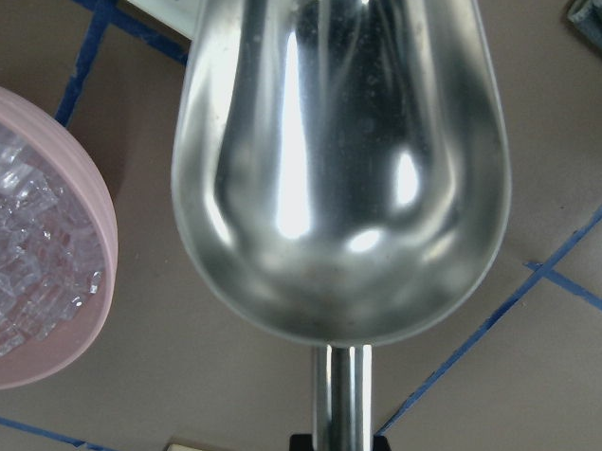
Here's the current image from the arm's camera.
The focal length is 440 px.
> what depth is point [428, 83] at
About 13.8 centimetres
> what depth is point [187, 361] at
About 40.7 centimetres
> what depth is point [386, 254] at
About 12.3 centimetres
